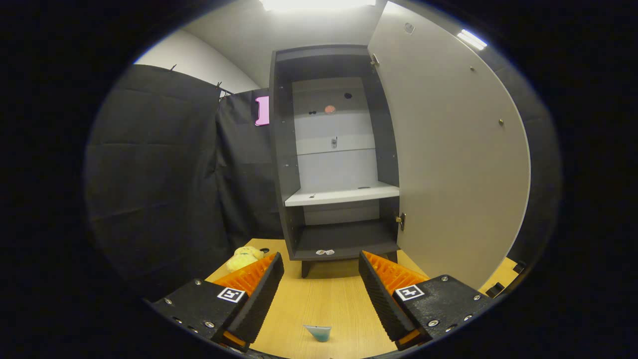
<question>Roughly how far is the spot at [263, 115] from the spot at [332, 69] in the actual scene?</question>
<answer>761 mm</answer>
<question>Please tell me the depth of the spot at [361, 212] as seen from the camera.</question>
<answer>676 mm</answer>
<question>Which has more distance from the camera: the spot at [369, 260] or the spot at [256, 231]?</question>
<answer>the spot at [256, 231]</answer>
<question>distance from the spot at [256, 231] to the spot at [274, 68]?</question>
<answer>1006 mm</answer>
